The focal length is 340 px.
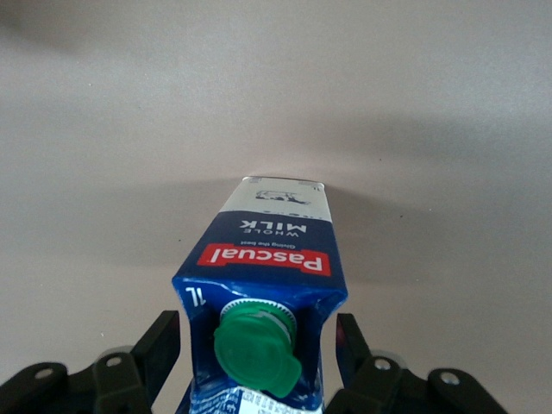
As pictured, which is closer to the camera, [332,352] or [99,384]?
[99,384]

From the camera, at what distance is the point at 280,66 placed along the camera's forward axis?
281 millimetres

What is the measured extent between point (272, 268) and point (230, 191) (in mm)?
186

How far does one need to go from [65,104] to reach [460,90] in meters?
0.346

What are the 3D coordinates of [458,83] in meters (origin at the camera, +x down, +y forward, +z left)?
(-0.106, 0.276, -0.150)

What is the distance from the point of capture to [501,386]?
0.366 meters

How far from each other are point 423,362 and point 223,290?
32.3 centimetres

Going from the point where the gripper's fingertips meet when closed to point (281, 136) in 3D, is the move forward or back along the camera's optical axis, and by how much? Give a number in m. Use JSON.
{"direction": "forward", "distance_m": 0.134}

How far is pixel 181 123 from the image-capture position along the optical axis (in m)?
0.300

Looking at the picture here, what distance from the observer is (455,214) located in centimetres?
31.0

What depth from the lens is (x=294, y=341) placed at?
12.6 centimetres

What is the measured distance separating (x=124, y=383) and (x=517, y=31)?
1.132 ft

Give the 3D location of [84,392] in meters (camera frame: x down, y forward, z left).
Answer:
(0.056, 0.102, 0.060)

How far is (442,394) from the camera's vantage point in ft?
0.309

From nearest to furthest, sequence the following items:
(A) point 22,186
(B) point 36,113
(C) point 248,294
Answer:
1. (C) point 248,294
2. (B) point 36,113
3. (A) point 22,186

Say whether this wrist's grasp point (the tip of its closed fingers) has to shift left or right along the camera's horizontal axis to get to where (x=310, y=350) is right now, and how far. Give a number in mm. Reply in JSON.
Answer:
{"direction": "right", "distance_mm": 23}

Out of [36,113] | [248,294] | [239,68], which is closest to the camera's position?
[248,294]

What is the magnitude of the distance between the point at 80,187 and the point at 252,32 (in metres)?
0.217

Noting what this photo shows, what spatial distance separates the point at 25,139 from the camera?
312 mm

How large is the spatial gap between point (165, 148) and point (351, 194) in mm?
177

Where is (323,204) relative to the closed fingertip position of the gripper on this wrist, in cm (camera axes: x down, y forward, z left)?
(-6.6, 7.5, -4.3)

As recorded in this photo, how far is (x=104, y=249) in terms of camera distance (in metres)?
0.343

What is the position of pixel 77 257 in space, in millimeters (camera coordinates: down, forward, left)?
(49, 347, 211)

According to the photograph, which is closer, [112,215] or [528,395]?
[112,215]

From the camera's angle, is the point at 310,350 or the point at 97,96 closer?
the point at 310,350

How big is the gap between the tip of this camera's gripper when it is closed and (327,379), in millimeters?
257

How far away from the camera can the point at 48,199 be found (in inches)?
12.96
